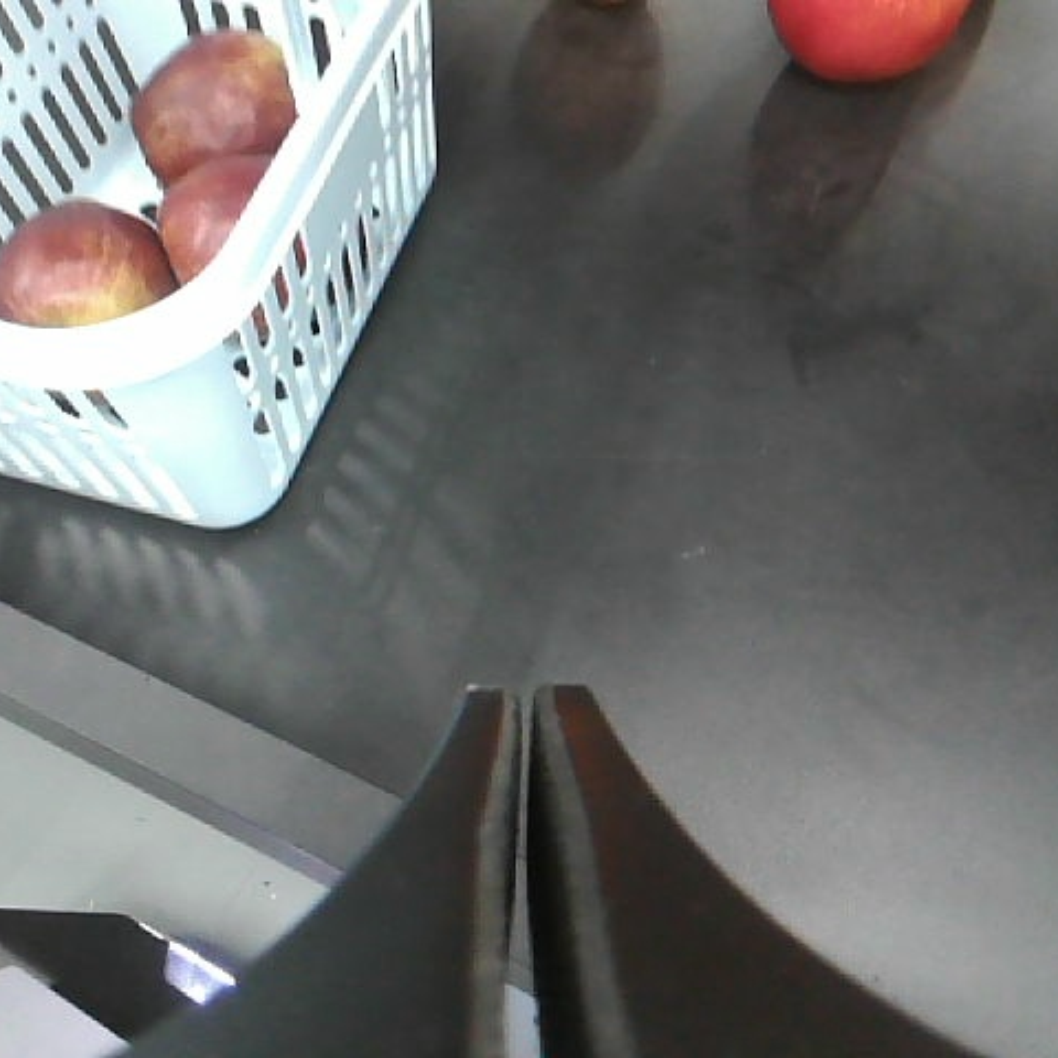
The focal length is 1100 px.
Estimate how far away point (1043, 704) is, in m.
0.352
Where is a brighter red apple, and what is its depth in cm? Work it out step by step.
Position in the image: (838, 38)
Edge pixels: (781, 40), (948, 40)
Apparent span = 948 - 781 = 167 px
Actual span ≈ 7.0 cm
Depth = focal length * actual span / apparent span = 1100 * 7.0 / 167 = 46.1 cm
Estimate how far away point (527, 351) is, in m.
0.440
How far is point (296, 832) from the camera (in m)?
0.306
